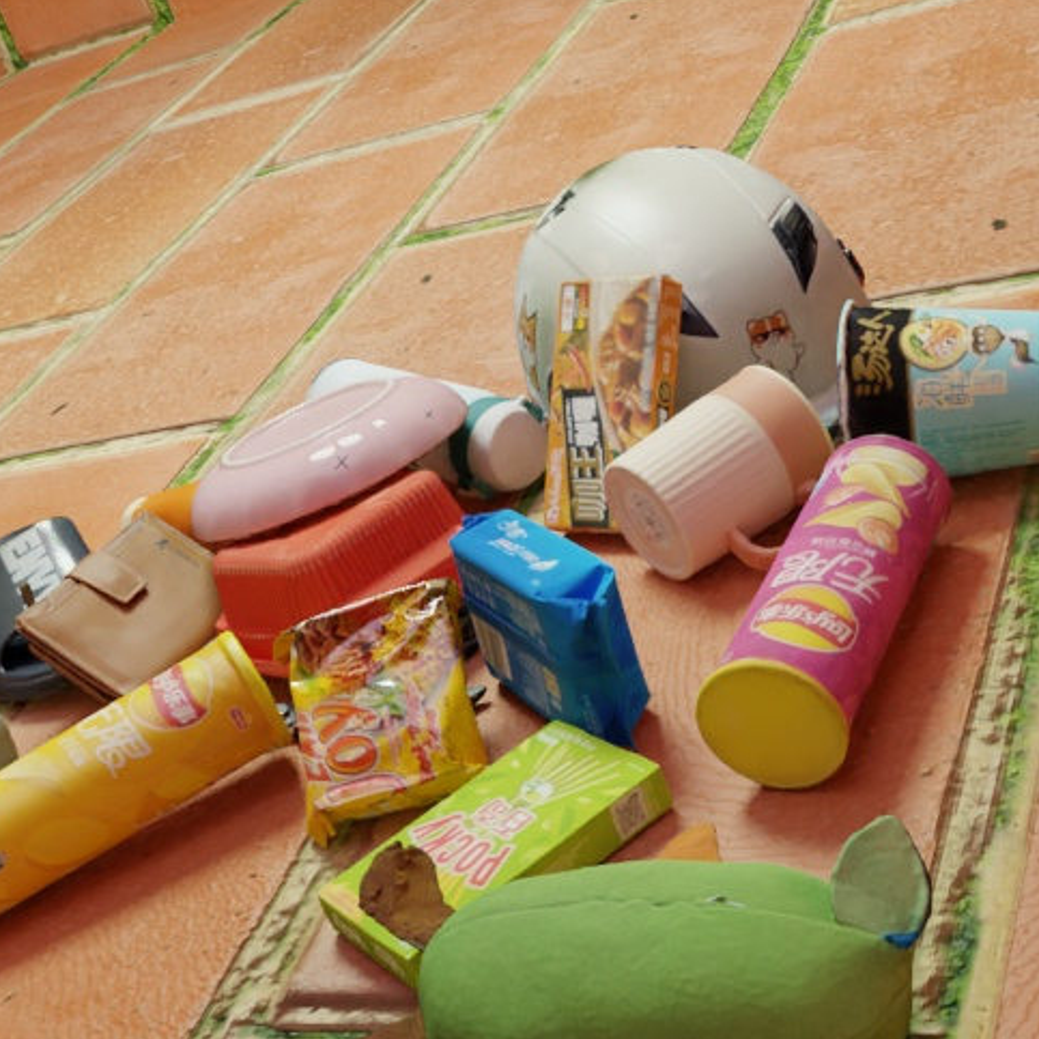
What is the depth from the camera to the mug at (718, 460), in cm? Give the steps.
Edge pixels: (622, 536), (813, 410)
Physical size parallel to the image plane ≈ 12.9 cm
Size in the image = sqrt((813 - 622)^2 + (536 - 410)^2) = 229 px
Focal length ≈ 1970 px
Distance = focal length * physical size / size in the image = 1970 * 12.9 / 229 = 111.0 cm
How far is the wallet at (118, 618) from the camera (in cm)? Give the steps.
Edge pixels: (54, 669), (205, 548)
Physical size parallel to the image plane ≈ 12.4 cm
Size in the image = sqrt((205 - 54)^2 + (669 - 548)^2) = 193 px
Distance = focal length * physical size / size in the image = 1970 * 12.4 / 193 = 126.6 cm
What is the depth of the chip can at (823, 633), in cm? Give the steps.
Edge pixels: (925, 449), (743, 775)
Physical size parallel to the image plane ≈ 18.4 cm
Size in the image = sqrt((925 - 743)^2 + (775 - 449)^2) = 373 px
Distance = focal length * physical size / size in the image = 1970 * 18.4 / 373 = 97.2 cm
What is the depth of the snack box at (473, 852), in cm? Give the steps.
Edge pixels: (358, 949), (632, 751)
Physical size parallel to the image plane ≈ 16.1 cm
Size in the image = sqrt((632 - 358)^2 + (949 - 751)^2) = 338 px
Distance = focal length * physical size / size in the image = 1970 * 16.1 / 338 = 93.8 cm
